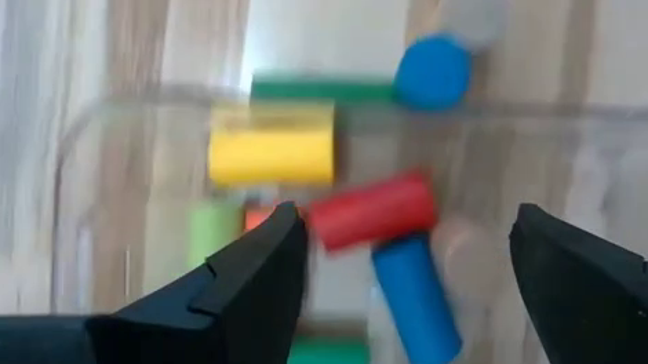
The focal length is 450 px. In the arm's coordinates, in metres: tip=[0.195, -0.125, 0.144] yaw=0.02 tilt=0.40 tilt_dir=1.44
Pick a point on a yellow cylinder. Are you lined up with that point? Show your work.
Yellow cylinder: at (270, 153)
Going straight down, the gripper lands at: (372, 200)
Gap right in the picture ≈ -0.050 m
Gap up in the picture ≈ 0.023 m
Picture right, in the arm's axes = (cos(yaw), sin(yaw)) = (cos(0.02), sin(0.02)) = (1.000, 0.020)
Picture up, in the arm's axes = (-sin(yaw), cos(yaw)) = (-0.020, 1.000)
Move = gap right × picture right + gap up × picture up = -0.050 × (1.000, 0.020) + 0.023 × (-0.020, 1.000) = (-0.050, 0.022) m
Target = tip + move = (0.195, -0.125) + (-0.050, 0.022) = (0.145, -0.103) m
Distance to move = √((-0.050)² + 0.022²) = 0.055 m
Lined up (within 0.02 m)? 0.055 ≥ 0.02, so no
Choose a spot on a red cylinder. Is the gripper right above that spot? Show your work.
Red cylinder: at (371, 211)
Going straight down, the gripper lands at: (372, 200)
Gap right in the picture ≈ 0.000 m
Gap up in the picture ≈ -0.005 m
Picture right, in the arm's axes = (cos(yaw), sin(yaw)) = (cos(0.02), sin(0.02)) = (1.000, 0.020)
Picture up, in the arm's axes = (-sin(yaw), cos(yaw)) = (-0.020, 1.000)
Move = gap right × picture right + gap up × picture up = 0.000 × (1.000, 0.020) + (-0.005) × (-0.020, 1.000) = (0.000, -0.005) m
Target = tip + move = (0.195, -0.125) + (0.000, -0.005) = (0.195, -0.130) m
Distance to move = √(0.000² + (-0.005)²) = 0.005 m
Lined up (within 0.02 m)? 0.005 < 0.02, so yes
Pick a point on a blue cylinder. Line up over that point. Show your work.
Blue cylinder: at (415, 302)
Going straight down, the gripper lands at: (372, 200)
Gap right in the picture ≈ 0.021 m
Gap up in the picture ≈ -0.050 m
Picture right, in the arm's axes = (cos(yaw), sin(yaw)) = (cos(0.02), sin(0.02)) = (1.000, 0.020)
Picture up, in the arm's axes = (-sin(yaw), cos(yaw)) = (-0.020, 1.000)
Move = gap right × picture right + gap up × picture up = 0.021 × (1.000, 0.020) + (-0.050) × (-0.020, 1.000) = (0.022, -0.050) m
Target = tip + move = (0.195, -0.125) + (0.022, -0.050) = (0.217, -0.175) m
Distance to move = √(0.022² + (-0.050)²) = 0.055 m
Already lined up (within 0.02 m)? 0.055 ≥ 0.02, so no
